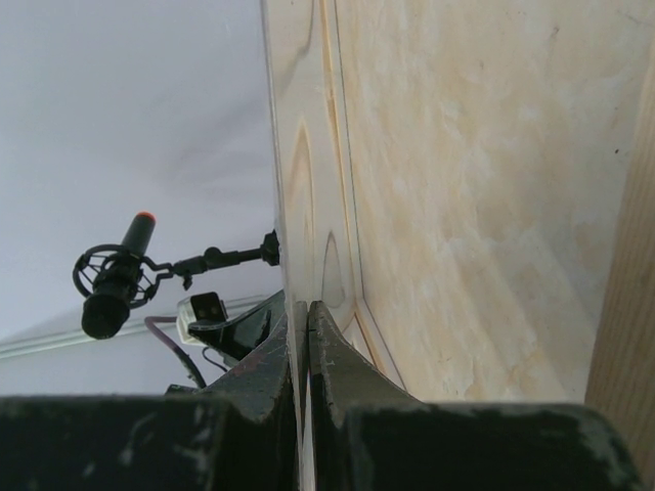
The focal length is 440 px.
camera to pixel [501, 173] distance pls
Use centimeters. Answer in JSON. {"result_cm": 13.0}
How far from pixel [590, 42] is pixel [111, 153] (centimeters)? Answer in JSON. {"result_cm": 63.6}
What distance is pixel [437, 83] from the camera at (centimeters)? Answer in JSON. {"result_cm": 16.5}
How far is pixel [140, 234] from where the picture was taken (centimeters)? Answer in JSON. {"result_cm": 61.2}
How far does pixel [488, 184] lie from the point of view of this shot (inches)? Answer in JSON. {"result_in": 5.5}
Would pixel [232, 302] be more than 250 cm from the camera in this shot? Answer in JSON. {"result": false}
